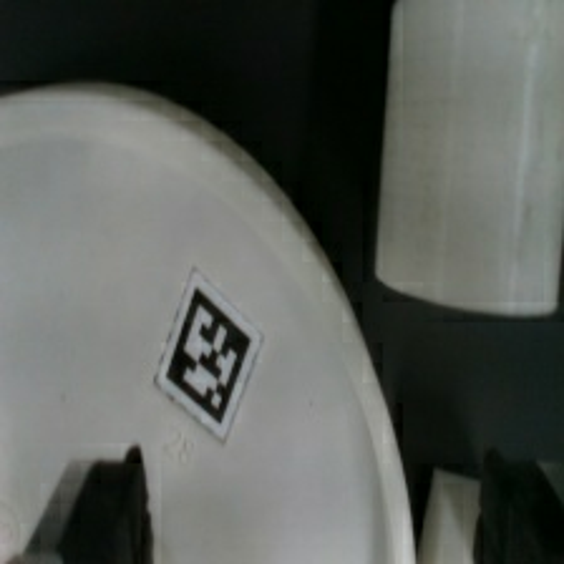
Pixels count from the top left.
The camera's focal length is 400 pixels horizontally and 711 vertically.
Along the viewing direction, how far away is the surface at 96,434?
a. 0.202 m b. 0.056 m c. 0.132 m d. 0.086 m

c. 0.132 m

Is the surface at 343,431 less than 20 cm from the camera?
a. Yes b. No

a. Yes

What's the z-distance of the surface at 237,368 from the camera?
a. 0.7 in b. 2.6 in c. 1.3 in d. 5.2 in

d. 5.2 in

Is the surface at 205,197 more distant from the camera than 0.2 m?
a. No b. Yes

a. No

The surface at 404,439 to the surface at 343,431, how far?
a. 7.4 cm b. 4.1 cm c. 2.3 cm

c. 2.3 cm

